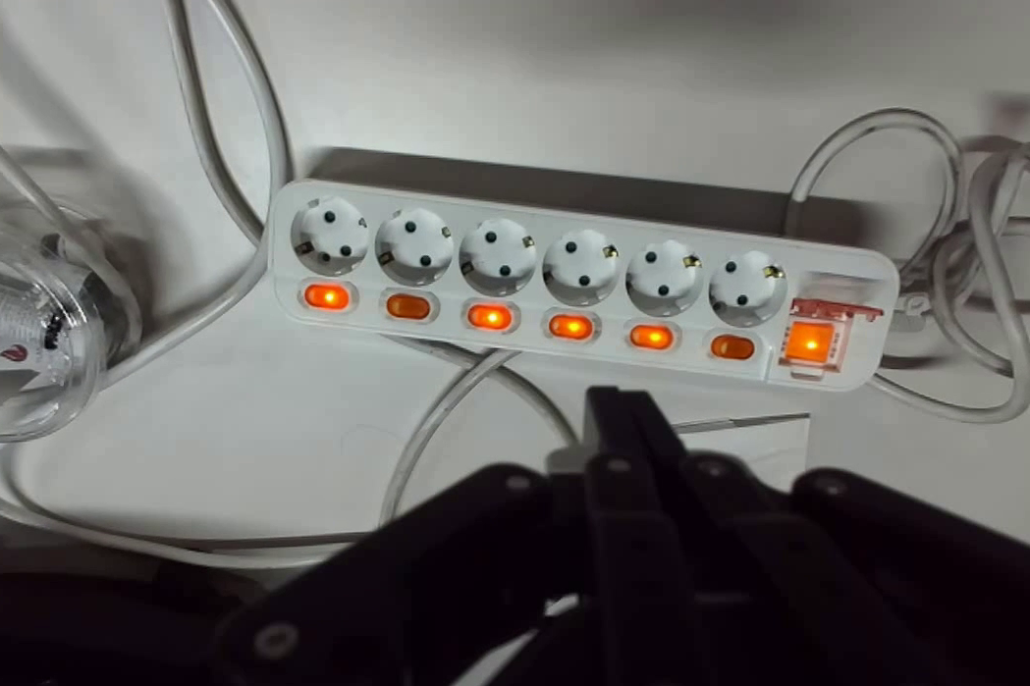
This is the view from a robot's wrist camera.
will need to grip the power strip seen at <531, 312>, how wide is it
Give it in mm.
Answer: 73 mm.
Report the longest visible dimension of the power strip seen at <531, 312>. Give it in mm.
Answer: 314 mm.
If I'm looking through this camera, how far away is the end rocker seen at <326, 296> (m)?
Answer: 0.370 m.
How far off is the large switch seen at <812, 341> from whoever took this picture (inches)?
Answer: 14.6 in.
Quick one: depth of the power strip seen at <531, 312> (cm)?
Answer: 36.9 cm.
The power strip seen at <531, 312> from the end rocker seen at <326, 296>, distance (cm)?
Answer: 10.6 cm.
